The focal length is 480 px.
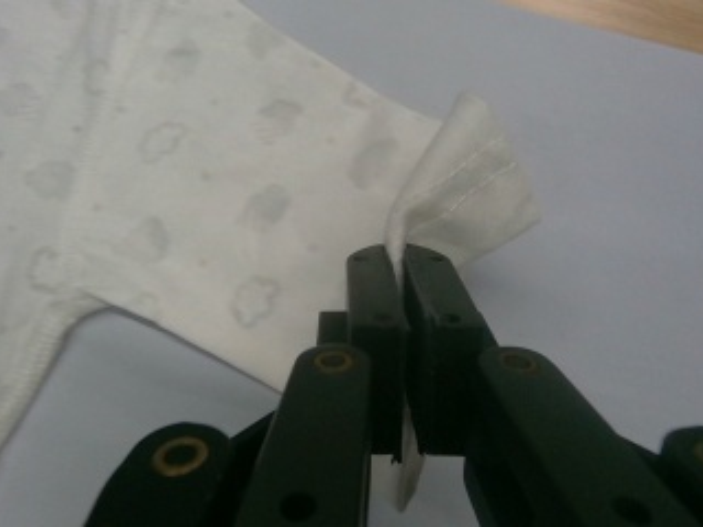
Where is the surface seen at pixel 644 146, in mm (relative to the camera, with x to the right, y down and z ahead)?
(99, -40, 160)

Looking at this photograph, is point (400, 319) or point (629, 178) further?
point (629, 178)

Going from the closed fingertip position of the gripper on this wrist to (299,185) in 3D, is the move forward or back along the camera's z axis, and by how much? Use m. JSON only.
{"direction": "forward", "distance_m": 0.047}

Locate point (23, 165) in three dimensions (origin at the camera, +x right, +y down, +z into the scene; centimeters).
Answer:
(-11.4, -3.4, 16.4)

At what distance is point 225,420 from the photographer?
0.140 meters

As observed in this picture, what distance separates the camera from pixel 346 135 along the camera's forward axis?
16.4cm

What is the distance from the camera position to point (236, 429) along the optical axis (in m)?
0.139

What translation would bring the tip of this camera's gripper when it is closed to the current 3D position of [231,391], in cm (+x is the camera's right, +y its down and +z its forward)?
(-4.4, 3.2, 3.0)

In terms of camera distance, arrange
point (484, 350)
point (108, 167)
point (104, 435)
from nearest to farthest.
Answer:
point (484, 350)
point (104, 435)
point (108, 167)

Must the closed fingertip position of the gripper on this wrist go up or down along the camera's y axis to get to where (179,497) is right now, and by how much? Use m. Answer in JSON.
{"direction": "down", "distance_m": 0.018}

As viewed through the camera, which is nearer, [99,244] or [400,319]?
[400,319]

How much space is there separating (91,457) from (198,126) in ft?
0.365

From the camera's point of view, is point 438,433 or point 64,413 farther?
point 64,413

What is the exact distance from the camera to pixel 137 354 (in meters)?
0.146

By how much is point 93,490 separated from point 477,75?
0.594 ft

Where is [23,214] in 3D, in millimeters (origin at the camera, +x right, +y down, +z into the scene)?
(-110, -17, 159)

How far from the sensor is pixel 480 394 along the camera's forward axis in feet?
0.230

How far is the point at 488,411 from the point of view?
67mm

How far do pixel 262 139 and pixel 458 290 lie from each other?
0.344 ft

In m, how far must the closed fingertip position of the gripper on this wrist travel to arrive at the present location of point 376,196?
0.053

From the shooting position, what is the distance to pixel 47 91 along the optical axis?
17.1cm

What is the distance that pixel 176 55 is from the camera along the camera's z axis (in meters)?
0.175

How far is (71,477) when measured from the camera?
13.7cm

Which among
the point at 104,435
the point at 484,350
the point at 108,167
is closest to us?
the point at 484,350

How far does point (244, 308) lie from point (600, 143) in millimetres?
130

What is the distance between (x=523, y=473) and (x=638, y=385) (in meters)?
0.104

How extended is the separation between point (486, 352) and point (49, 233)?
14.8 centimetres
